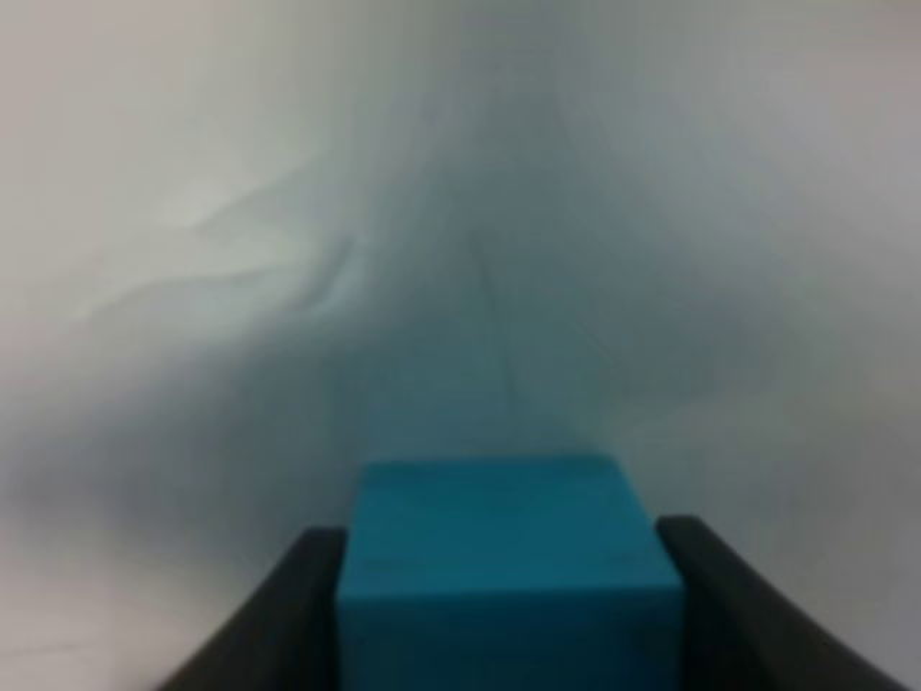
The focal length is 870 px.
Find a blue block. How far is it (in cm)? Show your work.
Location: (497, 575)
Opposite edges: (343, 573), (677, 573)
Size in the image = 677 - 343 = 334 px
Actual size ~ 3.9 cm
Distance = focal length * actual size / size in the image = 870 * 3.9 / 334 = 10.2 cm
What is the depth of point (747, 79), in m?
0.125
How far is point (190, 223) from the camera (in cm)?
12.3
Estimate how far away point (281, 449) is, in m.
0.132
